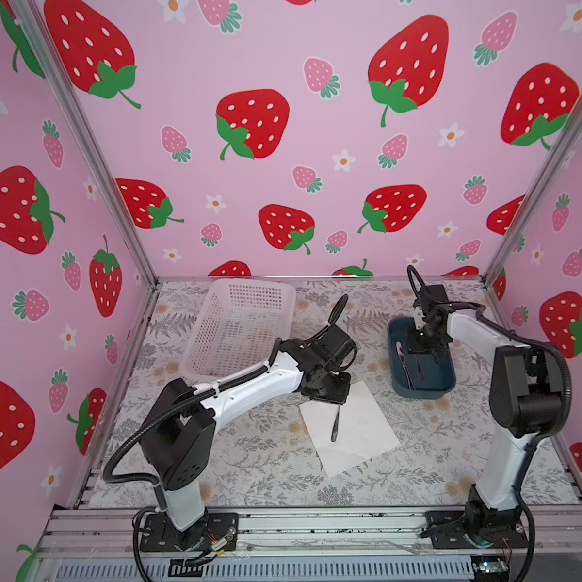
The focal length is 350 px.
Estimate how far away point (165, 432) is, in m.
0.482
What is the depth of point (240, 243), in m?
1.176
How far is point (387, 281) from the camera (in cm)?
124.7
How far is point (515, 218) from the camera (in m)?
1.091
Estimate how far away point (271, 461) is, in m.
0.854
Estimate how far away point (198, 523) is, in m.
0.654
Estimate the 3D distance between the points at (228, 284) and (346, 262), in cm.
41.3
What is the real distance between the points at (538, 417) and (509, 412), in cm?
4.1
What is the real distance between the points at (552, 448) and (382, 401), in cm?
42.1
